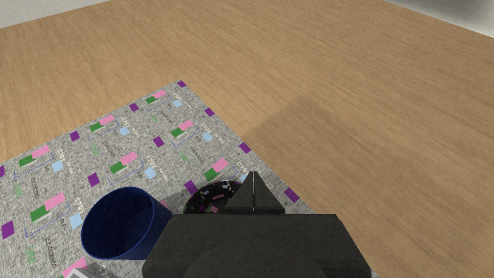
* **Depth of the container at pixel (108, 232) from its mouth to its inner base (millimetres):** 148
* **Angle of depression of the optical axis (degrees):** 56
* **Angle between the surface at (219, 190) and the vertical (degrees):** 6
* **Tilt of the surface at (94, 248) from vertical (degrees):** 1
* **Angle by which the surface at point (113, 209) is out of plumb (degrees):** 1
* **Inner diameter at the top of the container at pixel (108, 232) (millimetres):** 135
